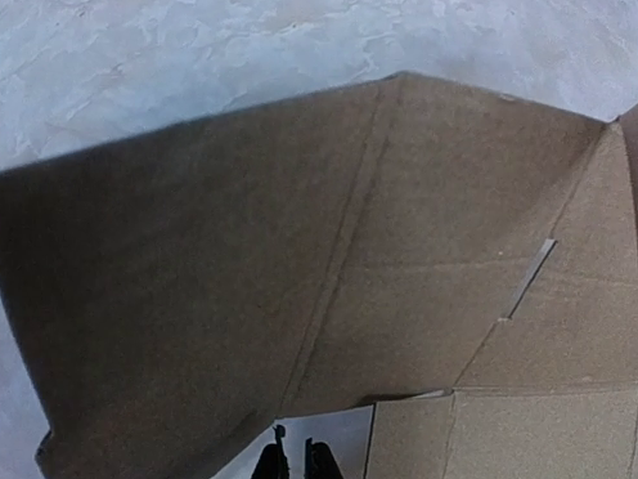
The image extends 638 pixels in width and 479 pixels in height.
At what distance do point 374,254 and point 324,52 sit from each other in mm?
128

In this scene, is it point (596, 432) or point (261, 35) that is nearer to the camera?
point (596, 432)

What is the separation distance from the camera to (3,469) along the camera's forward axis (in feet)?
0.462

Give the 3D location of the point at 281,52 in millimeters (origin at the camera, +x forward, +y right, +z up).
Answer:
(201, -17, 88)

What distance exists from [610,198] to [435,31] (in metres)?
0.145

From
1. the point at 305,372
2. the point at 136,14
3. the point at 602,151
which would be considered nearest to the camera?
the point at 602,151

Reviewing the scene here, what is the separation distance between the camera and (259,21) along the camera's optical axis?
20.5 centimetres

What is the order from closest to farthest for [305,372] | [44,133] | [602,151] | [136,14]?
[602,151]
[305,372]
[44,133]
[136,14]

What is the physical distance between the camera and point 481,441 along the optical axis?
150mm

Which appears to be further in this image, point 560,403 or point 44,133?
point 44,133

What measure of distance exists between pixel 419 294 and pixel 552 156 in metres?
0.053

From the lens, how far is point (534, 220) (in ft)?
0.362

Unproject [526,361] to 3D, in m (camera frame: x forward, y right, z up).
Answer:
(0.147, 0.074, -0.043)

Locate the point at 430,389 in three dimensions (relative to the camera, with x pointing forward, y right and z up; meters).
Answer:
(0.151, 0.040, -0.053)

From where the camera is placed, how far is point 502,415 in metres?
0.154

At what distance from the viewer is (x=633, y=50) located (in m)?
0.230

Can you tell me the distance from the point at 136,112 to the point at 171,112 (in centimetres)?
1.6

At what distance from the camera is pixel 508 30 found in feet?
0.720

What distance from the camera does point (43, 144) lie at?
179 mm

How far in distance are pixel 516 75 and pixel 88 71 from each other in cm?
21.6

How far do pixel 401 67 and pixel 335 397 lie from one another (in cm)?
15.0

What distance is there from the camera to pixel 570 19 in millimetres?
229
